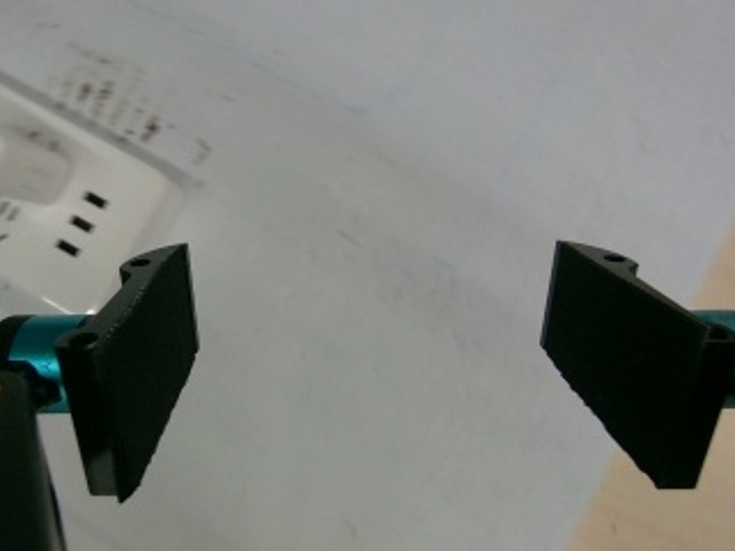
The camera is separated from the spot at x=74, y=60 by 27.3 centimeters.
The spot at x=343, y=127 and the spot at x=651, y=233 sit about 18.0 centimeters from each other.
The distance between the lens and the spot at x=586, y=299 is 9.8 centimeters.
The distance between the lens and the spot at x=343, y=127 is 28.2 centimeters.
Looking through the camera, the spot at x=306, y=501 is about 26.6 centimeters away.
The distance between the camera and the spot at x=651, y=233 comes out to 28.9 centimeters.
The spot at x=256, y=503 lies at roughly 26.4 centimeters from the camera.
